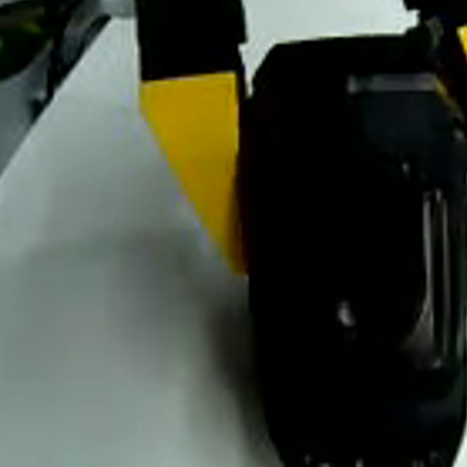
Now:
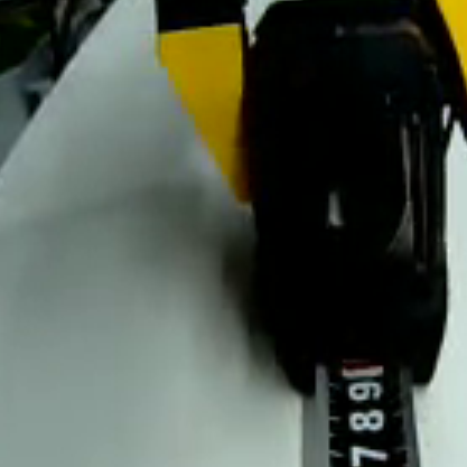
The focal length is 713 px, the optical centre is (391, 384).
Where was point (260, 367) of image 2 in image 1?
[259, 442]
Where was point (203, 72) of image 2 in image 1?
[191, 128]
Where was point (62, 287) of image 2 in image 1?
[44, 338]
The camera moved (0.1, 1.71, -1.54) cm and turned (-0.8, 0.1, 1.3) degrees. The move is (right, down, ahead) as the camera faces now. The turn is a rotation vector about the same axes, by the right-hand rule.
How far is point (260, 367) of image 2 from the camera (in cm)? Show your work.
Same point in image 1: (259, 442)
Lens distortion: small
With the camera's turn undone = (259, 442) rotated by (0.8, -0.1, -1.3) degrees = (259, 435)
Parallax in y = 435 - 367 = 68 px
Pixels from centre = 435 - 384 = 51 px
Depth = (focal length * move down - pixels from centre * move ahead) / parallax = (713 * 1.71 - 51 * (-1.54)) / 68 = (1219.23 - (-78.54)) / 68 = 1297.77 / 68 = 19.1 cm
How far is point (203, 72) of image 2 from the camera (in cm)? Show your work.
Same point in image 1: (191, 128)
Lens distortion: too large to triangulate
Estimated depth: about 16.7 cm
